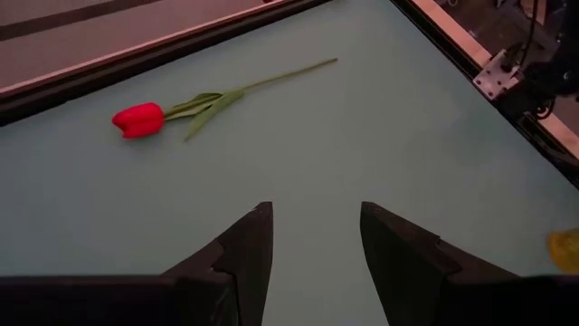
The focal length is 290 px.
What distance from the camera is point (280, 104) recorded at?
1.291 ft

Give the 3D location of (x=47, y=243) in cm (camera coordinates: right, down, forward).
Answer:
(-21.1, 6.7, 25.1)

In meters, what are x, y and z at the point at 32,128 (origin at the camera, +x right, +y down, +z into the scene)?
(-0.255, -0.037, 0.285)

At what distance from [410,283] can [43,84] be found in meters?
0.374

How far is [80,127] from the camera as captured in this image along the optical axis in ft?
0.984

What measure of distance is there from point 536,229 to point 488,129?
0.580ft

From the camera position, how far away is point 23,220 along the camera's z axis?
0.252m

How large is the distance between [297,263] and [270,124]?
0.172 meters

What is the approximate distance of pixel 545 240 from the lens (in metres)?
0.445

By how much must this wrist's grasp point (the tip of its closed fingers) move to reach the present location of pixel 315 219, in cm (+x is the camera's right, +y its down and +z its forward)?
(1.7, 4.3, 23.1)

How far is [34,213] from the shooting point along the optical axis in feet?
0.842

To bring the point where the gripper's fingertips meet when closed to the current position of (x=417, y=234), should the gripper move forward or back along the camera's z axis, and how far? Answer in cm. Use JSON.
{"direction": "back", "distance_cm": 3.3}

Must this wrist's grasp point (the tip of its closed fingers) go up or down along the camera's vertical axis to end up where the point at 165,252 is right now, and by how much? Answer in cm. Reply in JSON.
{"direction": "down", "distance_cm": 6.3}

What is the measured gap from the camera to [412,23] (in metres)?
0.576

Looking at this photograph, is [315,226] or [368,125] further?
[368,125]

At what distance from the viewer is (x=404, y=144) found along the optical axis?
17.12 inches

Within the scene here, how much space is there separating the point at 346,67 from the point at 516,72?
0.380m

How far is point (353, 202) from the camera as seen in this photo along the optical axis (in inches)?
14.40

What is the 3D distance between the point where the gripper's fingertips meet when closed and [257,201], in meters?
0.224

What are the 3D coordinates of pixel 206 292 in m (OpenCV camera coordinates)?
(-0.013, 0.019, 0.045)

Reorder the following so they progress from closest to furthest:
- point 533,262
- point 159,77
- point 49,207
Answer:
point 49,207 < point 159,77 < point 533,262

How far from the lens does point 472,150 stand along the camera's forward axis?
0.477m

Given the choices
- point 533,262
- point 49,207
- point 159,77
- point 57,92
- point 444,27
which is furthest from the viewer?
point 444,27

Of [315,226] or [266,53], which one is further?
[266,53]

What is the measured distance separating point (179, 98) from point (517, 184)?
53.2 cm

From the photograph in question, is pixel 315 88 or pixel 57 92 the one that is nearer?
pixel 57 92

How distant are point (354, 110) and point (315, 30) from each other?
0.159 m
